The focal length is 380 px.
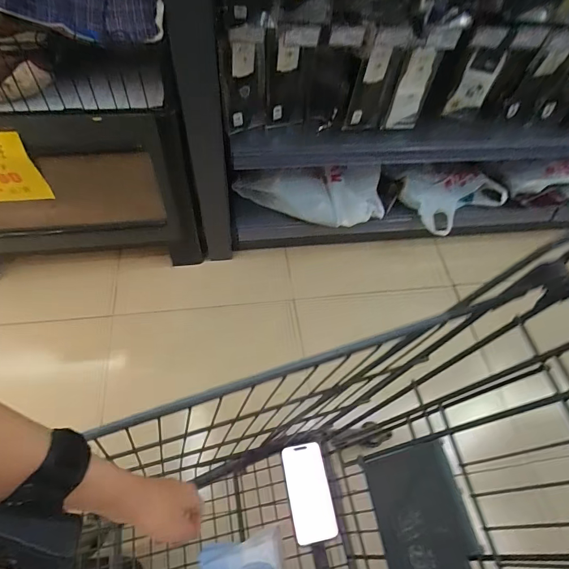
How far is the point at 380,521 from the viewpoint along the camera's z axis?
20.82 inches

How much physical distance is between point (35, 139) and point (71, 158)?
76 mm

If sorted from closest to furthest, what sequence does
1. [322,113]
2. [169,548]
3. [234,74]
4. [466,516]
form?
[466,516] < [169,548] < [234,74] < [322,113]

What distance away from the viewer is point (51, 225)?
108.1 centimetres

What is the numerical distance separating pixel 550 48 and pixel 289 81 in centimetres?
70.5

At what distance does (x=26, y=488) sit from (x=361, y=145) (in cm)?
111.7

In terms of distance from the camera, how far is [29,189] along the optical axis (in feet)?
3.10

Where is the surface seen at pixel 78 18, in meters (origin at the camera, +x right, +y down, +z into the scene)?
(-0.382, -0.493, 0.705)

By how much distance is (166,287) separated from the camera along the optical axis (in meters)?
1.28

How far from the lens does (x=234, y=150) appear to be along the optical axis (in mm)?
1098

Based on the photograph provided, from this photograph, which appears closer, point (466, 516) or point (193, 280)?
point (466, 516)

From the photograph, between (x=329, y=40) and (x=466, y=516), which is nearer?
(x=466, y=516)

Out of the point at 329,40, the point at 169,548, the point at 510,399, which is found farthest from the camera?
the point at 329,40

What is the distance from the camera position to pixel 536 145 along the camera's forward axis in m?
1.20

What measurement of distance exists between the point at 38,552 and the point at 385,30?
1.05 meters

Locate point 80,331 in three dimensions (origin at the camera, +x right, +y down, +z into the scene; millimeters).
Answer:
(-650, 150, 1209)

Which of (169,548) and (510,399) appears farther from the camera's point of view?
(510,399)

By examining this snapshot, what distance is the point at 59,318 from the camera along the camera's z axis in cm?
120.3

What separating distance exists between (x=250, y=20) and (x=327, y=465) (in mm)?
879

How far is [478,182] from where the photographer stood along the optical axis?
1.39 metres

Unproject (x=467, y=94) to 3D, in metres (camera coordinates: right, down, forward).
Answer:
(0.540, -0.561, 1.121)

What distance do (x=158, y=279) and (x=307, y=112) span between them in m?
0.71

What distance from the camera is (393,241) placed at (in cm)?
148.6
